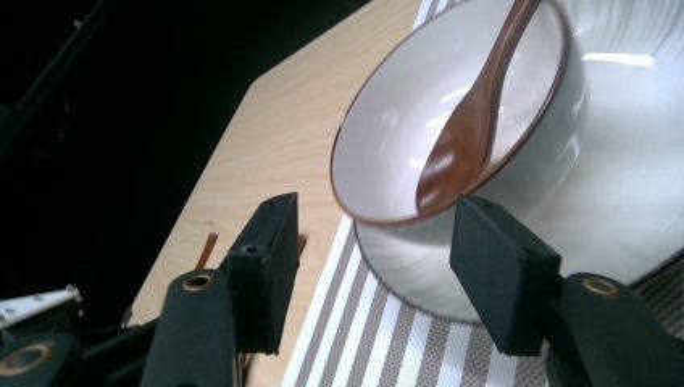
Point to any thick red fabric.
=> thick red fabric not visible
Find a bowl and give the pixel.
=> x=379, y=152
